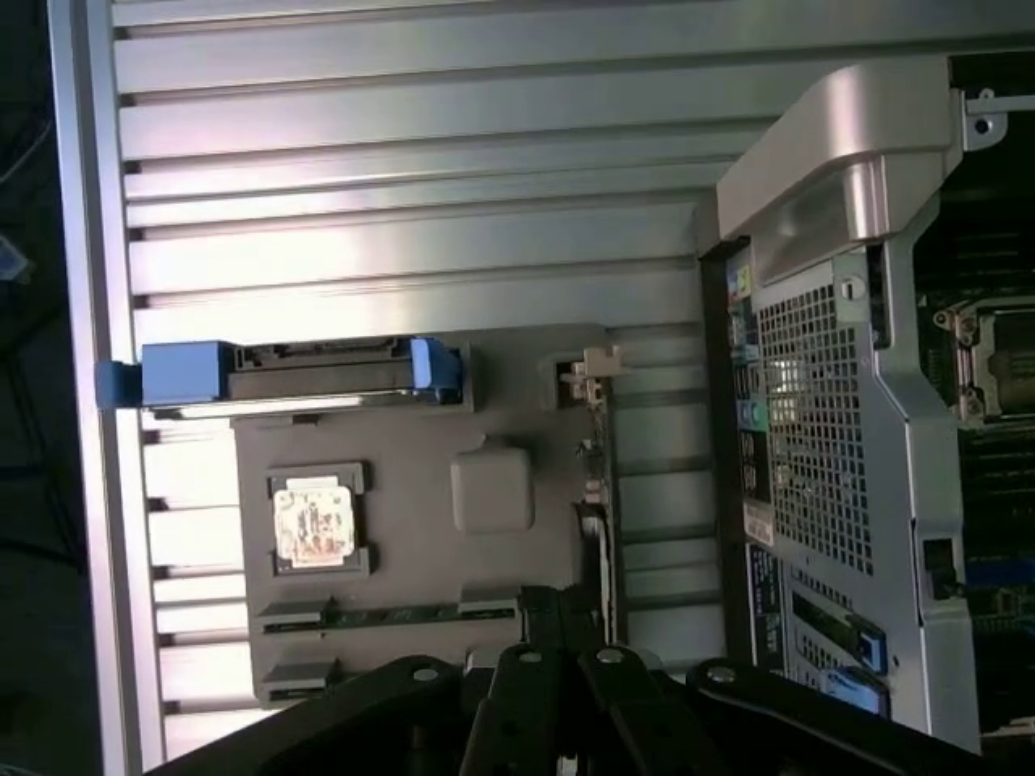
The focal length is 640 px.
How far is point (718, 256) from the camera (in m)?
0.350
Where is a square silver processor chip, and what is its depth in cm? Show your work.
Pixel: (314, 521)
Endpoints: (311, 479), (318, 568)
Span in the image = sqrt((318 - 311)^2 + (568 - 479)^2) = 89 px
Real span ≈ 4.9 cm
Depth = focal length * real span / span in the image = 640 * 4.9 / 89 = 35.2 cm
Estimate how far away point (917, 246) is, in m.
0.355
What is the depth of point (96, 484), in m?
0.370
